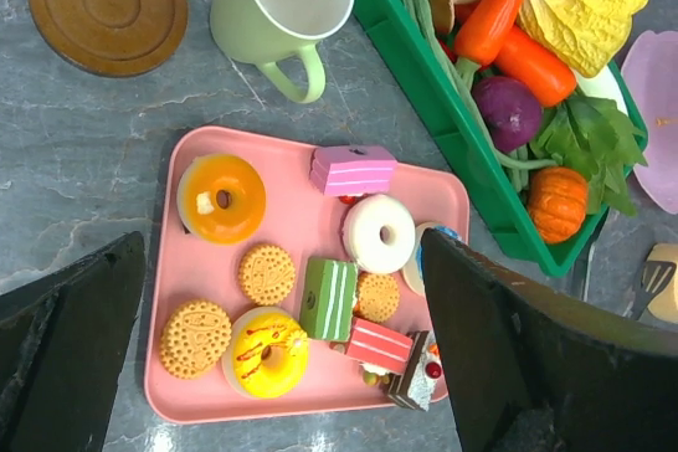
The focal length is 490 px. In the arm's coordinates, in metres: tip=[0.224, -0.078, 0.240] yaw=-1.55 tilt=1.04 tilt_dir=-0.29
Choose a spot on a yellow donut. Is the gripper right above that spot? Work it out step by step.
Yellow donut: at (266, 352)
Going straight down, the gripper lands at: (137, 236)
Error right in the image ≈ 0.098 m
Error up in the image ≈ -0.090 m
Image right, in the arm's axes = (cos(yaw), sin(yaw)) = (cos(-1.55), sin(-1.55)) = (0.021, -1.000)
Image up, in the arm's axes = (-sin(yaw), cos(yaw)) = (1.000, 0.021)
Move = error right × image right + error up × image up = 0.098 × (0.021, -1.000) + (-0.090) × (1.000, 0.021) = (-0.088, -0.100) m
New position = tip + move = (0.224, -0.078) + (-0.088, -0.100) = (0.136, -0.178) m
Length of the move = √((-0.088)² + (-0.100)²) = 0.133 m
Lined up (within 0.02 m)? 0.133 ≥ 0.02, so no
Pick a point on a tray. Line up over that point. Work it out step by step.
Tray: at (176, 268)
Going straight down, the gripper lands at: (137, 236)
Error right in the image ≈ 0.029 m
Error up in the image ≈ -0.024 m
Image right, in the arm's axes = (cos(yaw), sin(yaw)) = (cos(-1.55), sin(-1.55)) = (0.021, -1.000)
Image up, in the arm's axes = (-sin(yaw), cos(yaw)) = (1.000, 0.021)
Move = error right × image right + error up × image up = 0.029 × (0.021, -1.000) + (-0.024) × (1.000, 0.021) = (-0.023, -0.030) m
New position = tip + move = (0.224, -0.078) + (-0.023, -0.030) = (0.201, -0.108) m
Length of the move = √((-0.023)² + (-0.030)²) = 0.038 m
Lined up to begin with (within 0.02 m)? 0.038 ≥ 0.02, so no
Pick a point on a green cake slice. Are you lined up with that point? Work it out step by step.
Green cake slice: at (328, 298)
Going straight down, the gripper lands at: (137, 236)
Error right in the image ≈ 0.146 m
Error up in the image ≈ -0.050 m
Image right, in the arm's axes = (cos(yaw), sin(yaw)) = (cos(-1.55), sin(-1.55)) = (0.021, -1.000)
Image up, in the arm's axes = (-sin(yaw), cos(yaw)) = (1.000, 0.021)
Move = error right × image right + error up × image up = 0.146 × (0.021, -1.000) + (-0.050) × (1.000, 0.021) = (-0.047, -0.147) m
New position = tip + move = (0.224, -0.078) + (-0.047, -0.147) = (0.177, -0.225) m
Length of the move = √((-0.047)² + (-0.147)²) = 0.154 m
Lined up (within 0.02 m)? 0.154 ≥ 0.02, so no
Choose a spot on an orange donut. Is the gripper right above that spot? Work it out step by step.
Orange donut: at (221, 198)
Going straight down, the gripper lands at: (137, 236)
Error right in the image ≈ 0.059 m
Error up in the image ≈ 0.030 m
Image right, in the arm's axes = (cos(yaw), sin(yaw)) = (cos(-1.55), sin(-1.55)) = (0.021, -1.000)
Image up, in the arm's axes = (-sin(yaw), cos(yaw)) = (1.000, 0.021)
Move = error right × image right + error up × image up = 0.059 × (0.021, -1.000) + 0.030 × (1.000, 0.021) = (0.031, -0.058) m
New position = tip + move = (0.224, -0.078) + (0.031, -0.058) = (0.255, -0.136) m
Length of the move = √(0.031² + (-0.058)²) = 0.066 m
Lined up (within 0.02 m)? 0.066 ≥ 0.02, so no
